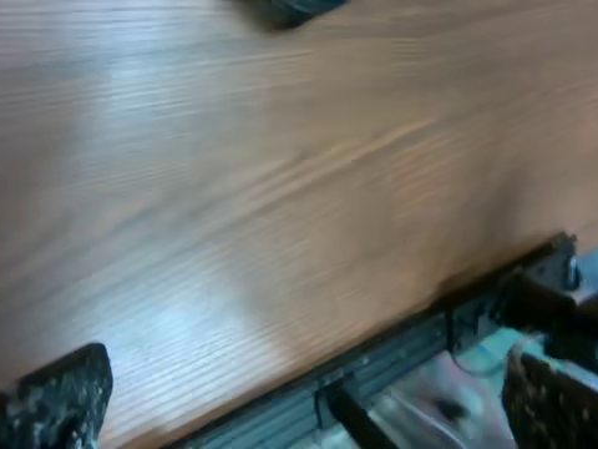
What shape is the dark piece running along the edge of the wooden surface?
It is long, straight and narrow, like a bar.
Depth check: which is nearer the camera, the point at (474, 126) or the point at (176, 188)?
The point at (176, 188).
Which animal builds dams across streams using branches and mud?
The beaver.
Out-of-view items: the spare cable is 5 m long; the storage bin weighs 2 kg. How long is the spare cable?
The spare cable is 5 m long.
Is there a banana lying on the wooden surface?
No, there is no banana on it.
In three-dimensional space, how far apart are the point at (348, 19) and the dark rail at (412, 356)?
Around 335 mm.
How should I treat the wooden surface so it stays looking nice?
Avoid scratching it.
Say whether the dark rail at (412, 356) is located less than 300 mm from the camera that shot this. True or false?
False.
